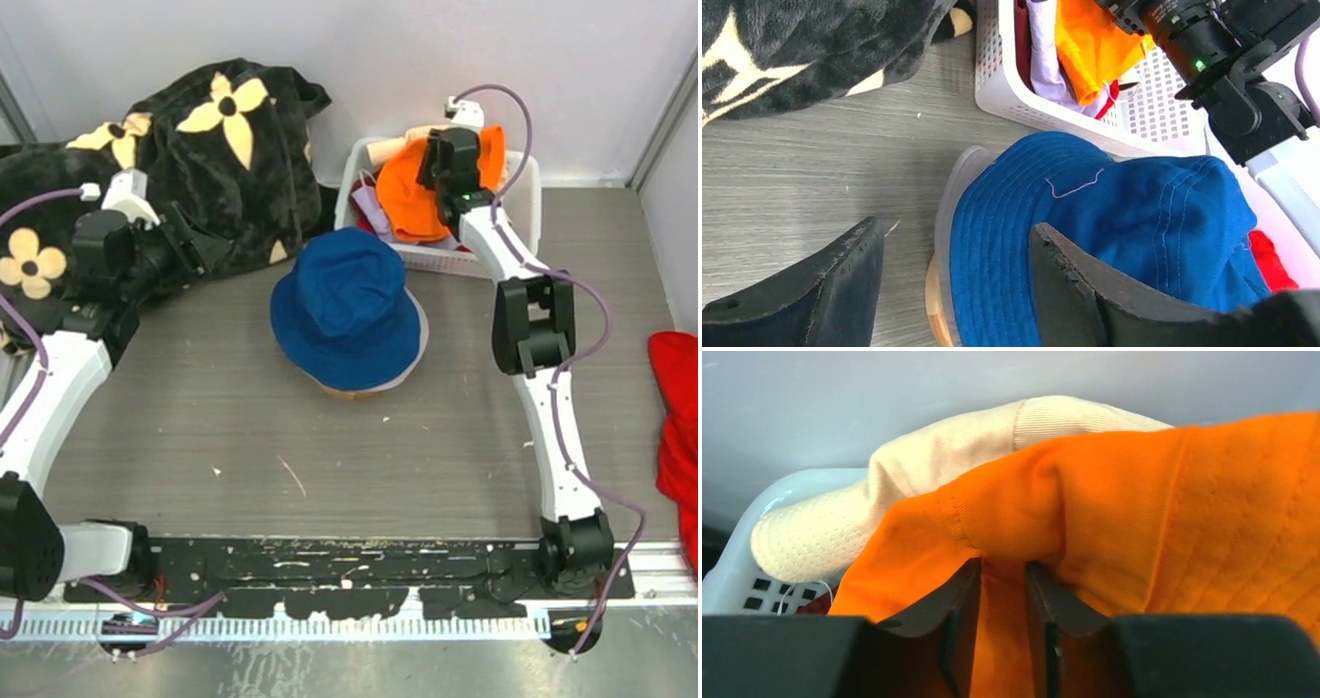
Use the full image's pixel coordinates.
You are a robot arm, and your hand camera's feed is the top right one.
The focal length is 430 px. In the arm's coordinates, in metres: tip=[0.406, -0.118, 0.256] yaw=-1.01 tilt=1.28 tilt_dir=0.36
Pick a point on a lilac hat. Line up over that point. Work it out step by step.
Lilac hat: pixel (1040, 50)
Where the gripper would land: (791, 285)
Gap right in the image ≈ 0.184 m
Gap up in the image ≈ 0.229 m
Image right, in the arm's axes = (cos(yaw), sin(yaw)) = (cos(-1.01), sin(-1.01)) = (0.532, -0.847)
Image up, in the arm's axes = (-sin(yaw), cos(yaw)) = (0.847, 0.532)
Move = gap right * image right + gap up * image up = 0.184 * (0.532, -0.847) + 0.229 * (0.847, 0.532) = (0.292, -0.034) m
New position = tip + move = (0.406, -0.118) + (0.292, -0.034) = (0.698, -0.152) m
Distance to move = sqrt(0.292^2 + (-0.034)^2) = 0.294 m
Lined up before the move (within 0.02 m)? 0.294 >= 0.02, so no
